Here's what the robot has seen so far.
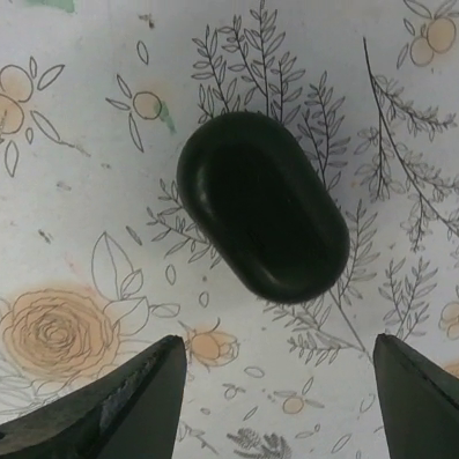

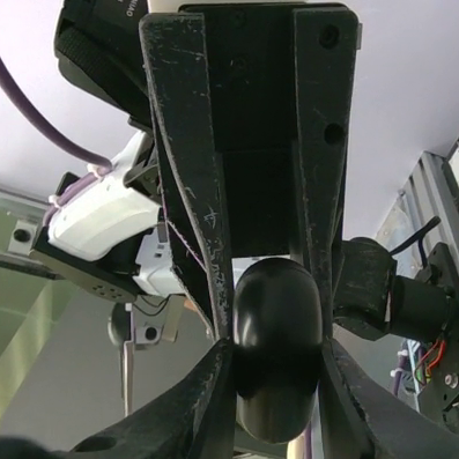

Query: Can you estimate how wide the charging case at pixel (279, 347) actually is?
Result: Roughly 2.2 cm.
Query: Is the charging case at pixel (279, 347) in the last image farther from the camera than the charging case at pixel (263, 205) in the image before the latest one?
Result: No.
